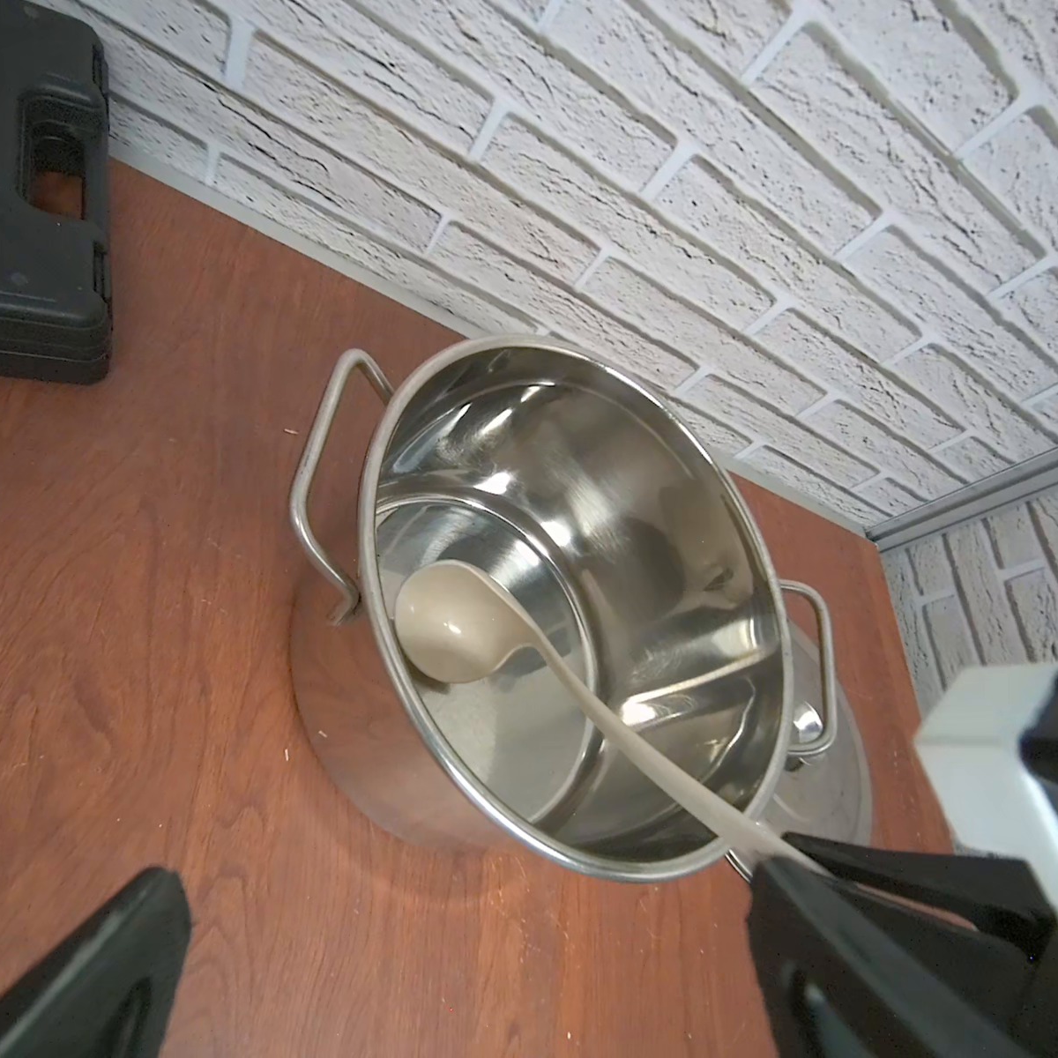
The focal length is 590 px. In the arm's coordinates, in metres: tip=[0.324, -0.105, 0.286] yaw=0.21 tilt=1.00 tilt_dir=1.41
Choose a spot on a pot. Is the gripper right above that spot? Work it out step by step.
Pot: at (555, 439)
Where the gripper would land: (211, 851)
Error right in the picture ≈ 0.161 m
Error up in the picture ≈ 0.234 m
Picture right, in the arm's axes = (cos(yaw), sin(yaw)) = (cos(0.21), sin(0.21)) = (0.978, 0.208)
Picture up, in the arm's axes = (-sin(yaw), cos(yaw)) = (-0.208, 0.978)
Move = error right × picture right + error up × picture up = 0.161 × (0.978, 0.208) + 0.234 × (-0.208, 0.978) = (0.109, 0.262) m
Goal = tip + move = (0.324, -0.105) + (0.109, 0.262) = (0.433, 0.157) m
Distance to move = √(0.109² + 0.262²) = 0.284 m
Lined up (within 0.02 m)? 0.284 ≥ 0.02, so no
